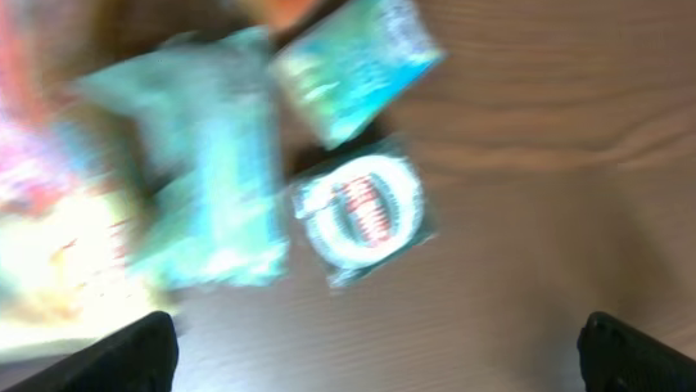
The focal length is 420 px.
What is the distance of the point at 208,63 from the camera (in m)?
0.18

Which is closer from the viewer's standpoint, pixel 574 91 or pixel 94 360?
pixel 94 360

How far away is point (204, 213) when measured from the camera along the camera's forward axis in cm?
17.7

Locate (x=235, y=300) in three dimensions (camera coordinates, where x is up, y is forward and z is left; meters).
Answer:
(-0.055, 0.227, 0.060)

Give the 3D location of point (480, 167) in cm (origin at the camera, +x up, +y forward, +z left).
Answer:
(1.8, 26.8, -8.7)

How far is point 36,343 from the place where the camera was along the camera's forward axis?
16.7cm

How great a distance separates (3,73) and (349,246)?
0.497 ft

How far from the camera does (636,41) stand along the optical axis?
0.987ft

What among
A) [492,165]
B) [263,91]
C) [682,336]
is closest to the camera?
[263,91]

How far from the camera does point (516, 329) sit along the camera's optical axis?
0.29 m

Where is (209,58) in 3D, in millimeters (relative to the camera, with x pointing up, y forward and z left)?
(58, 180, 58)

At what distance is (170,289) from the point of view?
21.6 centimetres

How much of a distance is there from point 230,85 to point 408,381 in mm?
207

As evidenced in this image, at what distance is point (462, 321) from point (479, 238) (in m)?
0.06

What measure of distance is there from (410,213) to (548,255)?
0.14 meters

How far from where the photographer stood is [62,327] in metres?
0.17

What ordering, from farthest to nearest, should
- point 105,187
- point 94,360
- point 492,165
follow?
point 492,165 → point 105,187 → point 94,360

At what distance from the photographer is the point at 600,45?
290mm

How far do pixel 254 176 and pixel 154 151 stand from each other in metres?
0.04

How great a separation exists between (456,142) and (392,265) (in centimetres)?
8.7

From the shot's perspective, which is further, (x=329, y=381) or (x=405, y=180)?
(x=329, y=381)

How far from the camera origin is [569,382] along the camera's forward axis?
31.5 centimetres

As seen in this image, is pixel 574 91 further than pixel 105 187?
Yes
